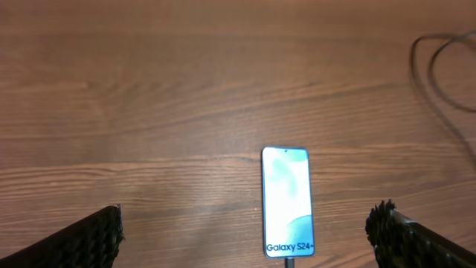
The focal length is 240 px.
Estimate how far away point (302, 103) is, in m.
0.417
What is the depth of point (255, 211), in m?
0.356
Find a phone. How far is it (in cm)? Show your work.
Pixel: (288, 222)
Opposite edges: (263, 202), (311, 201)
Size in the image = √((311 - 263)² + (202 - 201)²) = 48 px
Real size ≈ 7.5 cm
Distance = focal length × real size / size in the image = 240 × 7.5 / 48 = 37.5 cm
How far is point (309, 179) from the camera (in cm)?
37.7
